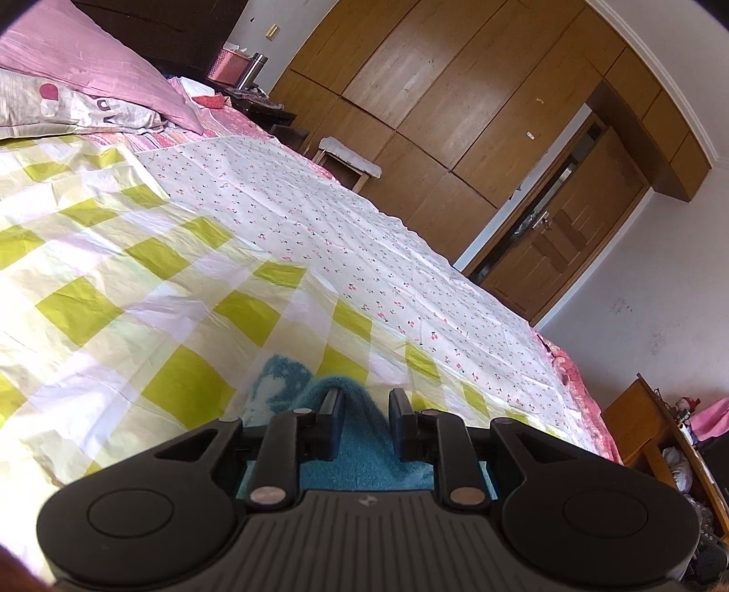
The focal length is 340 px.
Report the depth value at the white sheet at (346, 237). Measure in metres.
0.68
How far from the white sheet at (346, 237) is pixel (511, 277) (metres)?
2.32
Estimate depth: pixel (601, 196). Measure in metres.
2.25
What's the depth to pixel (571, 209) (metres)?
2.30
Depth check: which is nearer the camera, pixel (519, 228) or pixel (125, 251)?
pixel (125, 251)
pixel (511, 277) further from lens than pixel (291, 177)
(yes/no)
yes
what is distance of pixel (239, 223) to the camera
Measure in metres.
0.47
